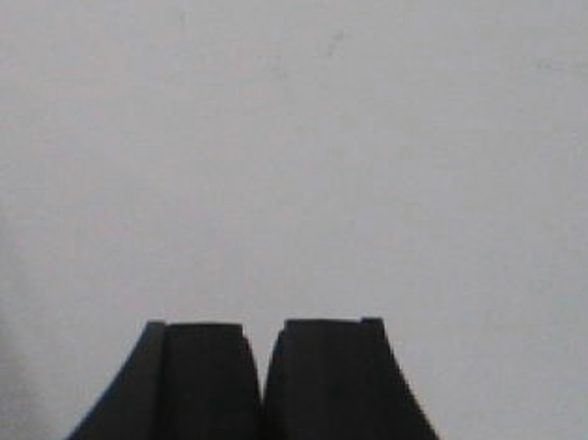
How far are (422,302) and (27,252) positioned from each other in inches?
15.79

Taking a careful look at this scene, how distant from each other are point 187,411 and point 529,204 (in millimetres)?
905

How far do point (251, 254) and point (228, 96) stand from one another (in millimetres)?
166

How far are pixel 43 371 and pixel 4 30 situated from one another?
35.1 centimetres

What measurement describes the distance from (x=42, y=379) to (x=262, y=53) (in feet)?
1.301

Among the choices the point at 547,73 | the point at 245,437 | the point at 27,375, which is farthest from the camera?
the point at 547,73

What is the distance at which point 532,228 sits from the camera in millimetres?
961

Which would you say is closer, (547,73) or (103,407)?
(103,407)

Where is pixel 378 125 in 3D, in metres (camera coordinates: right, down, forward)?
(0.088, -0.099, 0.959)

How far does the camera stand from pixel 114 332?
0.919 m

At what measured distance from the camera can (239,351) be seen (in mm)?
105

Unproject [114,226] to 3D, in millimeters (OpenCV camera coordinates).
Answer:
(-181, 7, 929)

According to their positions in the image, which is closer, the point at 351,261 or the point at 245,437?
the point at 245,437

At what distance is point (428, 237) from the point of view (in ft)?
3.124

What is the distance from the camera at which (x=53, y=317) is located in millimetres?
915

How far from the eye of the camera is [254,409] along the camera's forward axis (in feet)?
0.319

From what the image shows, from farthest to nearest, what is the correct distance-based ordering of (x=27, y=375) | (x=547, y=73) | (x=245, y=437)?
(x=547, y=73)
(x=27, y=375)
(x=245, y=437)

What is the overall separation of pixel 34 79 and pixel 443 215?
0.444 metres

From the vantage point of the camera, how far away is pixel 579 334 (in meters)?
0.955

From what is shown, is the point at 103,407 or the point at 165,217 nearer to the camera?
the point at 103,407

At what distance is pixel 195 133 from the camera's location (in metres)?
0.944

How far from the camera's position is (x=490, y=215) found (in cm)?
95.9

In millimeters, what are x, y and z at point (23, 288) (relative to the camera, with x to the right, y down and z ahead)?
(-268, 67, 915)
